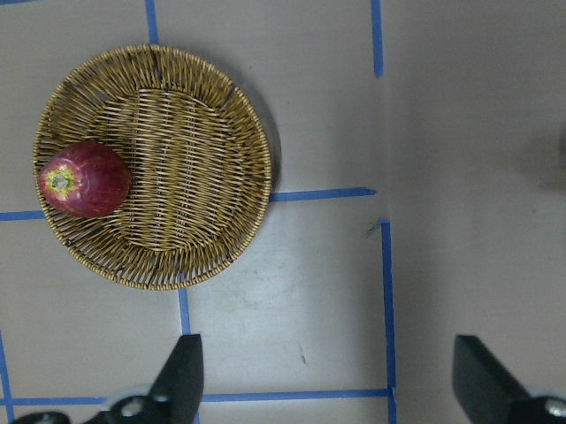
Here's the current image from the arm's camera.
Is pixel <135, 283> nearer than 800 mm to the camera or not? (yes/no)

yes

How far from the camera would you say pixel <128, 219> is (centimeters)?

46.8 cm

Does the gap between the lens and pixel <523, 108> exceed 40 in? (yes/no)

no

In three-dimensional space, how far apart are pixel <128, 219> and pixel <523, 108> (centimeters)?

44.8 cm

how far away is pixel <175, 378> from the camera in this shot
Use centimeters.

11.8 cm

